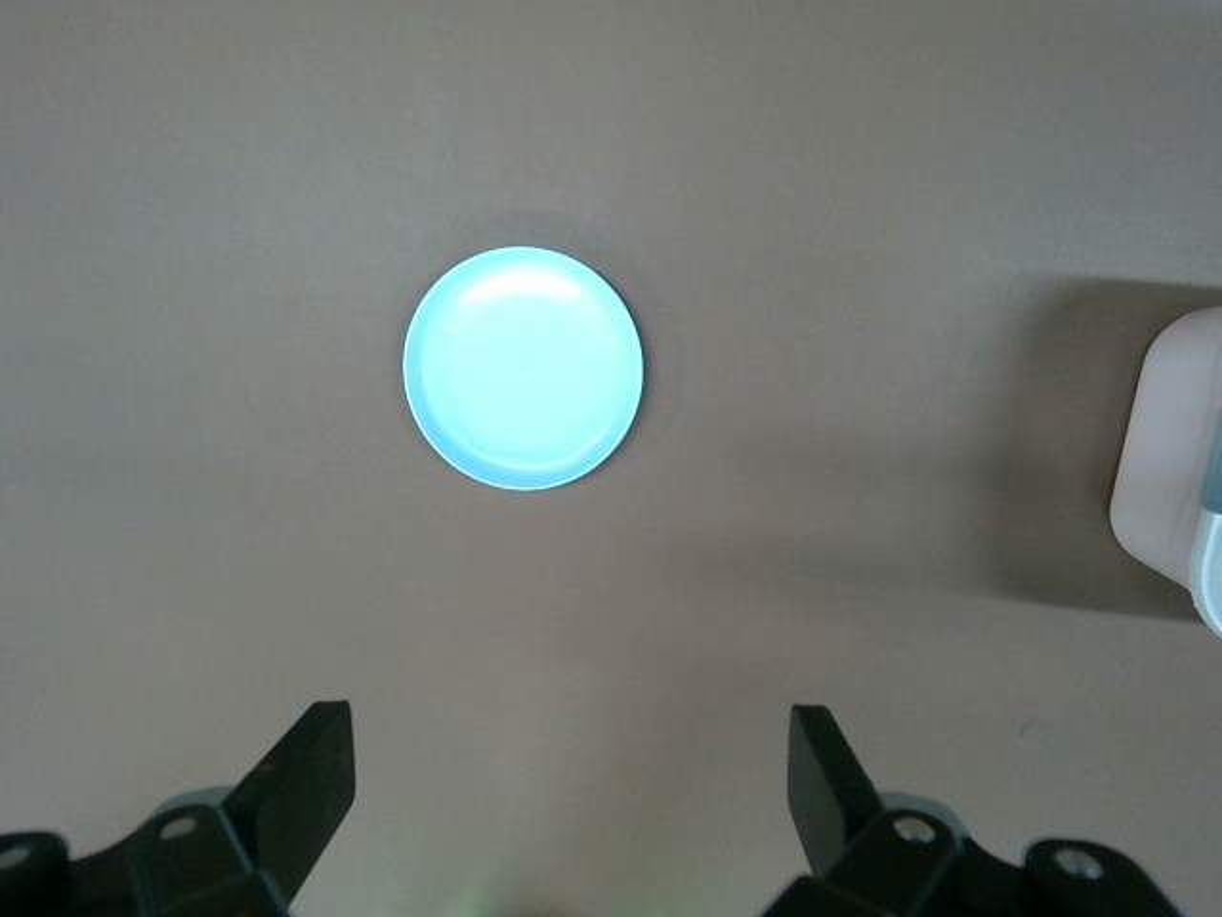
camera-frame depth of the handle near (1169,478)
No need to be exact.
~0.49 m.

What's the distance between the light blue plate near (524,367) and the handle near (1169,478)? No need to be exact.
~0.46 m.

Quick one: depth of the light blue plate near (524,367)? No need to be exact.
~0.58 m.

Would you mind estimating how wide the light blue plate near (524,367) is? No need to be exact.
~0.19 m.

